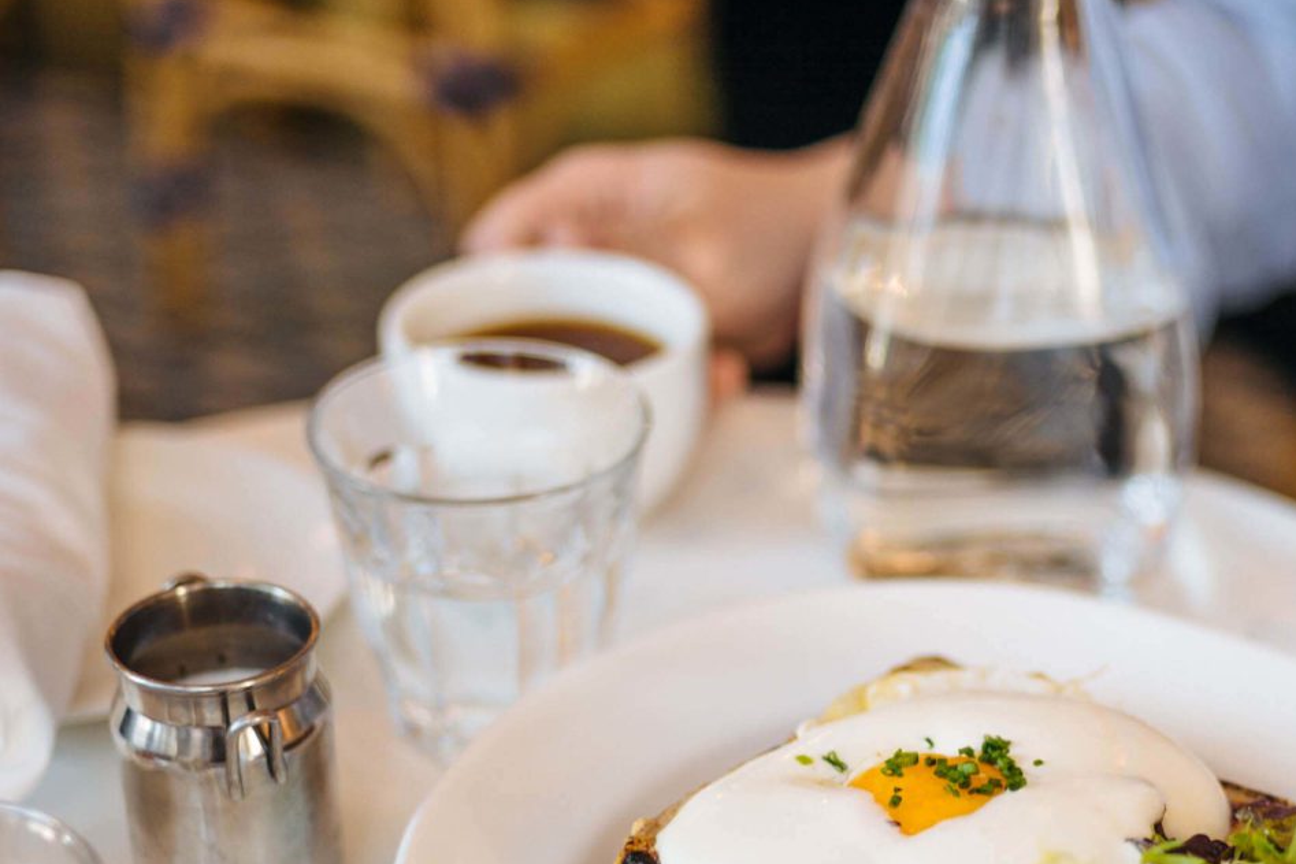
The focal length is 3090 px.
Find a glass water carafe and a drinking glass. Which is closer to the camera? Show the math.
Glass water carafe: at (1006, 188), depth ≈ 73.2 cm
Drinking glass: at (478, 521), depth ≈ 65.8 cm
Comparison: 65.8 < 73.2
Answer: drinking glass
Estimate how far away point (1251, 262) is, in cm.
94.6
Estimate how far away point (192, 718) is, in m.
0.597
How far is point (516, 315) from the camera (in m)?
0.779
